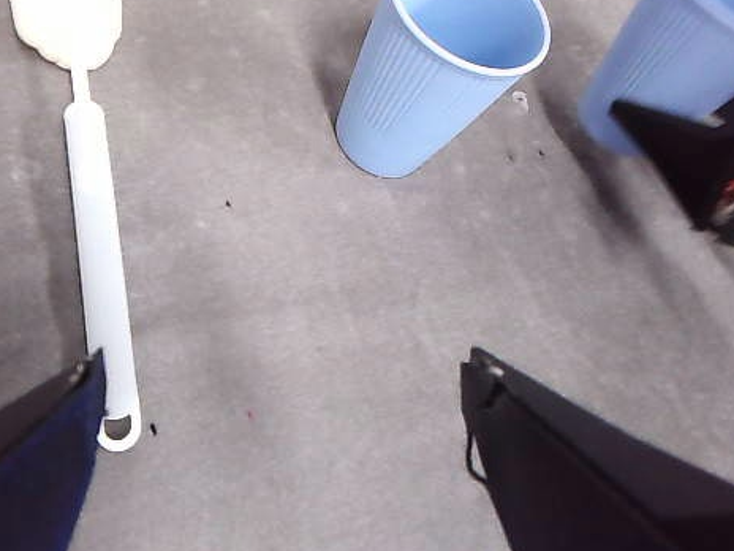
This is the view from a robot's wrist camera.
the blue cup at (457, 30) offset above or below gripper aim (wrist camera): Up by 3.7 cm
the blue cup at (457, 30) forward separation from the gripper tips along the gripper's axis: 28.9 cm
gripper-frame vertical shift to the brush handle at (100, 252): Down by 5.1 cm
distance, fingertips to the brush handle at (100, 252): 20.8 cm
